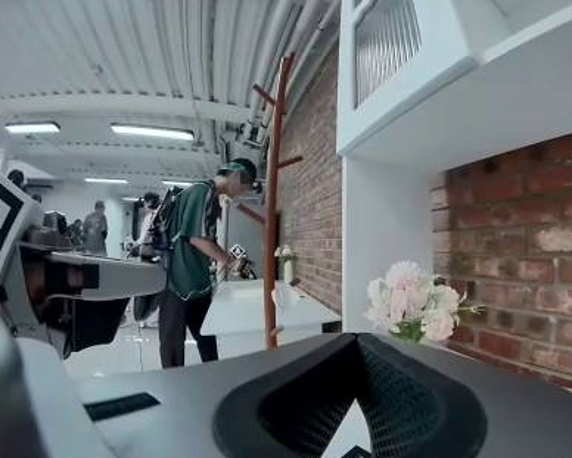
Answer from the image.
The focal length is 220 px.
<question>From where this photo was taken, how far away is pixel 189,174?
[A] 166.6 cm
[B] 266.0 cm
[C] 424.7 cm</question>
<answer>[C] 424.7 cm</answer>
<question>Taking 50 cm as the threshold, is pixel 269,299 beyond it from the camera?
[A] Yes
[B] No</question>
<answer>[A] Yes</answer>
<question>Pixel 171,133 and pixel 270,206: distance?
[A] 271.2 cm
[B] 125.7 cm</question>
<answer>[A] 271.2 cm</answer>
